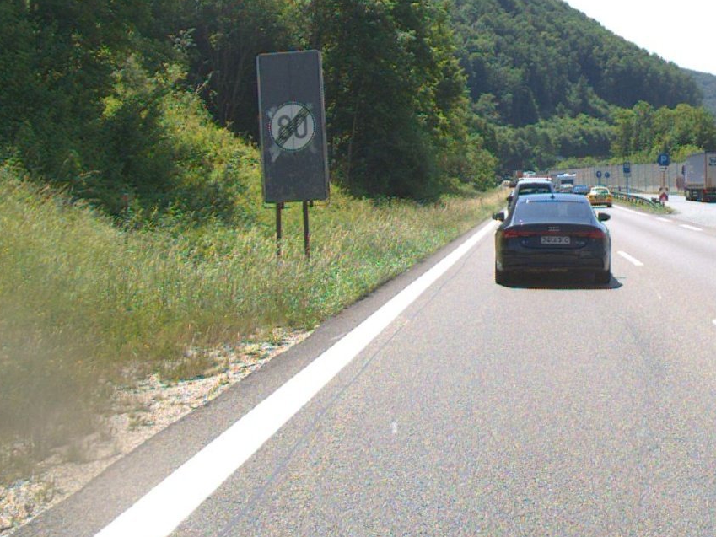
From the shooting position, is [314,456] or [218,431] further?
[218,431]

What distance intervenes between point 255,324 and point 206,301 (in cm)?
154

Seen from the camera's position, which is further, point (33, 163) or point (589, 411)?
point (33, 163)

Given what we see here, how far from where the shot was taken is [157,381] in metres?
11.5

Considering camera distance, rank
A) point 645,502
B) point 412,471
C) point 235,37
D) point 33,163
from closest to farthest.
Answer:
point 645,502 → point 412,471 → point 33,163 → point 235,37

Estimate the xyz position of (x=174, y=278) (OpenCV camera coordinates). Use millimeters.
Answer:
(-2586, 130, 19937)

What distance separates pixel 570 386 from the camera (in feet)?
34.3

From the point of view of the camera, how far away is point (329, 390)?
1032 centimetres

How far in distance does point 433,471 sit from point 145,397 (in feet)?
11.6

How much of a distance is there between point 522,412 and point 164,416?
8.02ft

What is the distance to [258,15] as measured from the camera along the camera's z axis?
220 feet

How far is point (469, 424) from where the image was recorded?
893 centimetres

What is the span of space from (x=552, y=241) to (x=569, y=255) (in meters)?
0.38

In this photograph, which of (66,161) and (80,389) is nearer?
(80,389)

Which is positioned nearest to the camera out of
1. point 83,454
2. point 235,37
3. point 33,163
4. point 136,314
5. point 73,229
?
point 83,454

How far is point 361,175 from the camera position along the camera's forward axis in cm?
6506

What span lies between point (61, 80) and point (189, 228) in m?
3.58

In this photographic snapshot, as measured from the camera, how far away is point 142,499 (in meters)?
6.85

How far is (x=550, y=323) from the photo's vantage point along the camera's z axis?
50.0 feet

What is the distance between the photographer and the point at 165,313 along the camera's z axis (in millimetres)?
16360

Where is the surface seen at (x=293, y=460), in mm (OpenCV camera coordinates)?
(-349, 1014, 7756)

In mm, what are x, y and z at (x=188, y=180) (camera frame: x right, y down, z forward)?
(-3677, -1840, 30547)

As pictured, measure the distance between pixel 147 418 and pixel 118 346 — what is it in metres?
4.39
